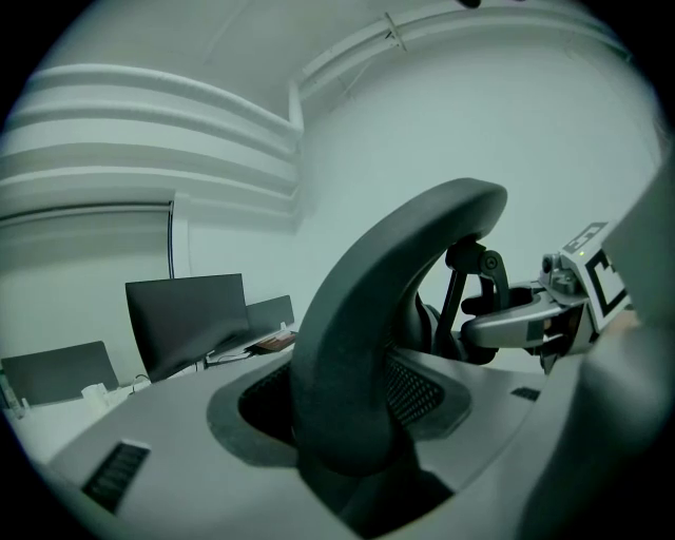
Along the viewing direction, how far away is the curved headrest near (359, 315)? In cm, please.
7.5 centimeters.

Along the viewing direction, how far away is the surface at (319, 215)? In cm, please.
133.7 centimeters.

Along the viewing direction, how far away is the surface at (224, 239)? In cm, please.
91.2 centimeters.

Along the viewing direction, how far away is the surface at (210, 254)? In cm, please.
83.4 centimeters.

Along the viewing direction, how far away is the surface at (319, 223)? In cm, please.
134.3 centimeters.

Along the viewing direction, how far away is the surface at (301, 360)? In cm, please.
7.8 centimeters.

